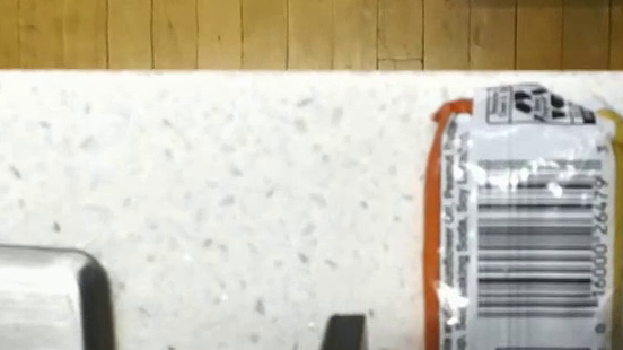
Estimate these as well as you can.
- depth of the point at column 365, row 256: 19 centimeters
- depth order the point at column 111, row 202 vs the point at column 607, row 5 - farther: the point at column 607, row 5
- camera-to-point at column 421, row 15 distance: 106 centimeters
